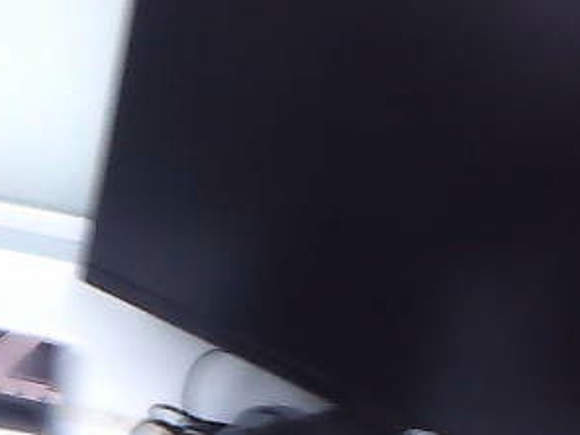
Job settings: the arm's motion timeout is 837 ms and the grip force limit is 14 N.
Is the point at [38, 124] set back farther from the camera than the point at [347, 10]? Answer yes or no.
=> yes
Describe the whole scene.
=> A large, dark, tilted screen fills most of the view. Bright, pale surfaces show to its left and below it, with thin dark cables near the bottom. A pinkish and dark blurry object sits at the lower left edge, and the whole picture is blurred.
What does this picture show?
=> It shows a close, blurry view of a large dark screen that looks like a monitor, with some dark cables below it.
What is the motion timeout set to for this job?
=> The motion timeout is set to 837 ms.
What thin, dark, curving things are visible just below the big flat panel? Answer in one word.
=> Cables
whats closer to the camera the point at [116, 402] or the black monitor at [539, 169]
=> the black monitor at [539, 169]
